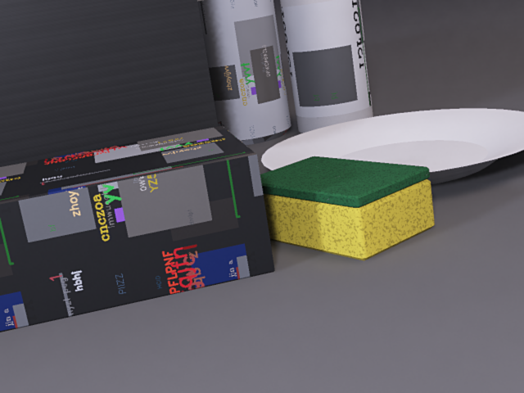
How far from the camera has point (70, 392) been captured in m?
0.31

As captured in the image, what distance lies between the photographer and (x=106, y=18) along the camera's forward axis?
523 millimetres

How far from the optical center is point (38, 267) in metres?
0.37

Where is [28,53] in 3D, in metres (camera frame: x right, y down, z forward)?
(-0.147, -0.090, 0.511)

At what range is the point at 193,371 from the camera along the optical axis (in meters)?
0.31

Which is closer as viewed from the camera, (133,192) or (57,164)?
(133,192)

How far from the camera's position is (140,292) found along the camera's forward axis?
15.16 inches

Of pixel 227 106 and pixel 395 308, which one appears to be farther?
pixel 227 106

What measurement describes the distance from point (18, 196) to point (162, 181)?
0.07 meters

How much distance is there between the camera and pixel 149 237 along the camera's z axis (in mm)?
380

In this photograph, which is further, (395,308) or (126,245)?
(126,245)

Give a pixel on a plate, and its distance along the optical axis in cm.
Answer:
(413, 141), 61.3 cm

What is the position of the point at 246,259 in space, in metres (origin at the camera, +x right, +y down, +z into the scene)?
(-0.007, 0.030, 0.393)

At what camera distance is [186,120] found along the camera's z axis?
1.816 ft

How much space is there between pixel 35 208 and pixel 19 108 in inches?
6.69

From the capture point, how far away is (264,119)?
70.7 centimetres

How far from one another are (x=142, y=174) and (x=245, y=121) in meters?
0.34

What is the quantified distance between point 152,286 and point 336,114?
35.9 centimetres
